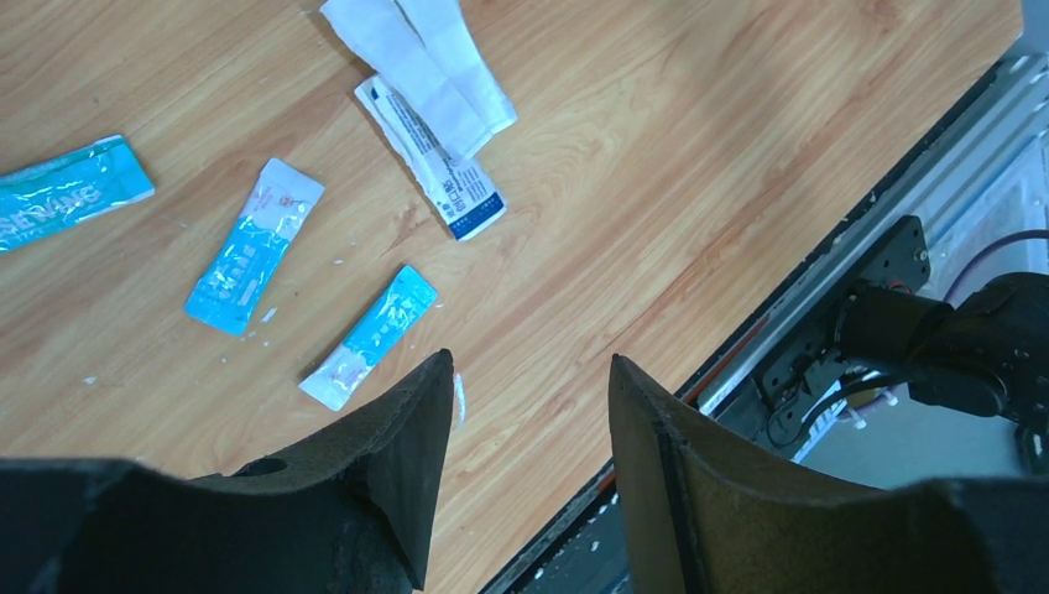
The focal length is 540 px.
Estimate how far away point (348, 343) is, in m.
0.252
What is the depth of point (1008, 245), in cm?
52.1
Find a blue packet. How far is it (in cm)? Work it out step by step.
Pixel: (93, 180)
Endpoints: (54, 159), (79, 223)
Size in the image = sqrt((79 - 54)^2 + (223 - 159)^2) = 69 px
Real size ≈ 2.3 cm
Depth = focal length * real size / size in the image = 540 * 2.3 / 69 = 18.0 cm
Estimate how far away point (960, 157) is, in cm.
45.0
